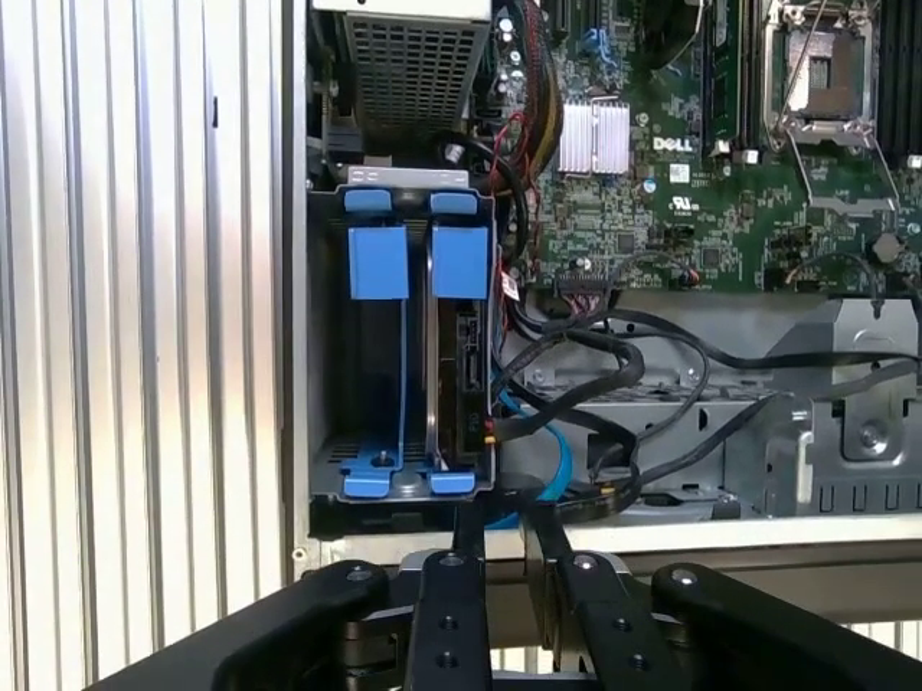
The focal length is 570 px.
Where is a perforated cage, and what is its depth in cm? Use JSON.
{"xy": [414, 64], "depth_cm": 23.0}
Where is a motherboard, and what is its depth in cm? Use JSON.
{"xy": [741, 151], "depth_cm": 34.7}
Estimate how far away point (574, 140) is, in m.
0.345
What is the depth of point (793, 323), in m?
0.387
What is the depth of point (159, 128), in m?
0.338
